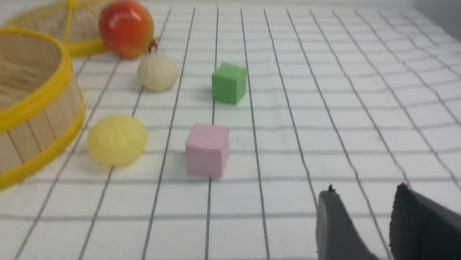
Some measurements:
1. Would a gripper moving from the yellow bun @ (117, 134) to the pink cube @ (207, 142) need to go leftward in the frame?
no
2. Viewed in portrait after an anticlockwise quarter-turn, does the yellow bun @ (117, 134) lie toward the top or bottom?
bottom
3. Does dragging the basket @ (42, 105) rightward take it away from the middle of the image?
no
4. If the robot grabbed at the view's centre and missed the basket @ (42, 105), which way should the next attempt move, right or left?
left
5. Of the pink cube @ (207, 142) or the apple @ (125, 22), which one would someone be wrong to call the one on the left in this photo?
the pink cube
